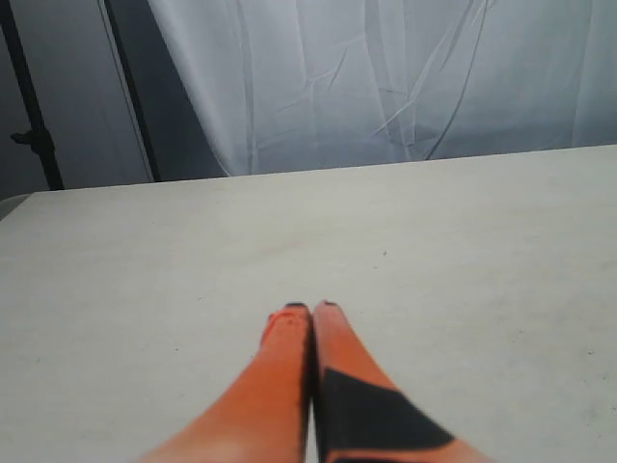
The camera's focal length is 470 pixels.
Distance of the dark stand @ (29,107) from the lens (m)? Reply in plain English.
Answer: Estimated at 0.748 m.
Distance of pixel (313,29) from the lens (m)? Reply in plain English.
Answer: Estimated at 0.709 m.
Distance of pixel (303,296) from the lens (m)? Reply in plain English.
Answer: Estimated at 0.442 m.
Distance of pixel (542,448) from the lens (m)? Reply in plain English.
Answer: Estimated at 0.291 m.
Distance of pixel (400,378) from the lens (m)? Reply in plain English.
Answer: Estimated at 0.348 m.
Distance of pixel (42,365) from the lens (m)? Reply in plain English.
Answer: Estimated at 0.395 m.
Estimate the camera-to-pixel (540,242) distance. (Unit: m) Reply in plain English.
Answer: The camera is 0.483 m from pixel (540,242).
